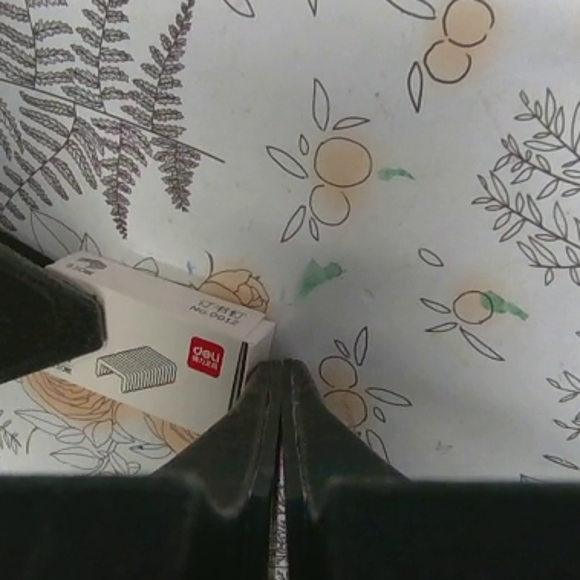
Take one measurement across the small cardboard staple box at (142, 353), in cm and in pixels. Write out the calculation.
True size ≈ 3.2 cm
Edge pixels: (125, 402), (169, 282)
Size in pixels = √((169 − 125)² + (402 − 282)²) = 128 px
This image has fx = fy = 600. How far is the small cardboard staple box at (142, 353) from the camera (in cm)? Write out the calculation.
Depth = focal length × true size ÷ size in pixels = 600 × 3.2 ÷ 128 = 15.0 cm
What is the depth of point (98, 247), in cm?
15.8
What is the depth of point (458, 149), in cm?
12.3
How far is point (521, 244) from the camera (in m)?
0.125
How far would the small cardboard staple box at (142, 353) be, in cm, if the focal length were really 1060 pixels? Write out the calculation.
Depth = focal length × true size ÷ size in pixels = 1060 × 3.2 ÷ 128 = 26.5 cm
